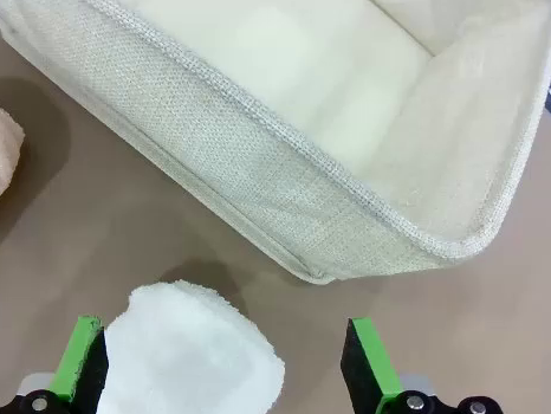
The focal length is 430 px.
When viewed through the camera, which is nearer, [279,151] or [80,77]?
[279,151]

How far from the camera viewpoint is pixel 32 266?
0.707ft

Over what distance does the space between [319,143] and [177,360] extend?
16.1cm

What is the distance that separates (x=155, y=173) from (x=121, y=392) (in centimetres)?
12.7

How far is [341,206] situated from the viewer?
0.491 feet

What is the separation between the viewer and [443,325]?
28.4 centimetres

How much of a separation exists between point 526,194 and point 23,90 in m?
0.39

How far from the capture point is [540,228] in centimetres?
32.6

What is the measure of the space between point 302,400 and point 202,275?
4.00 inches

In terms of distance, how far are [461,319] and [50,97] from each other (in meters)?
0.32

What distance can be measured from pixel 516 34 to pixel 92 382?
0.28 meters

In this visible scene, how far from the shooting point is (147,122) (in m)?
0.19

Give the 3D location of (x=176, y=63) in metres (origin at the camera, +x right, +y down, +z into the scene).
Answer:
(-0.030, -0.045, 0.127)

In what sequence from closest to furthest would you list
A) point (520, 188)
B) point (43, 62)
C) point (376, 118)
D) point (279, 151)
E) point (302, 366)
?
point (279, 151), point (43, 62), point (302, 366), point (376, 118), point (520, 188)

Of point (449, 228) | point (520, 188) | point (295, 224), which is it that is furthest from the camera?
point (520, 188)

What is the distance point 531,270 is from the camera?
0.32 meters

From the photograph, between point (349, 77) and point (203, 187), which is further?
point (349, 77)

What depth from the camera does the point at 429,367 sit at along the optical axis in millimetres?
278

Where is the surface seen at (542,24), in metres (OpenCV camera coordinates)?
(0.160, -0.106, 0.203)

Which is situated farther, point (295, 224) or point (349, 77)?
point (349, 77)

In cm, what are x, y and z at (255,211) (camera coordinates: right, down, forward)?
(-0.9, 0.2, 20.8)

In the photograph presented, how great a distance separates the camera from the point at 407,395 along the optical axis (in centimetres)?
9.6

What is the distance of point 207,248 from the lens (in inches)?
9.65
